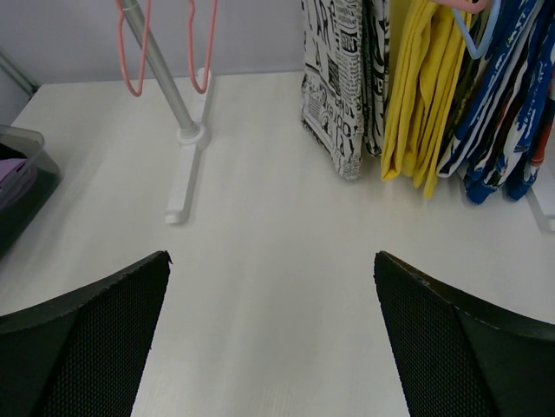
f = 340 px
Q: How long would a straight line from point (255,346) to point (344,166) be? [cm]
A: 27.0 centimeters
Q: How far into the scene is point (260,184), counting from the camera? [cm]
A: 55.4 centimeters
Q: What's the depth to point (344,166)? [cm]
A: 48.5 centimeters
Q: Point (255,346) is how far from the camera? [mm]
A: 423 millimeters
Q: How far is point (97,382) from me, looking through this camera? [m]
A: 0.091 meters
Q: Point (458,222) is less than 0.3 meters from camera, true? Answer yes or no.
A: No
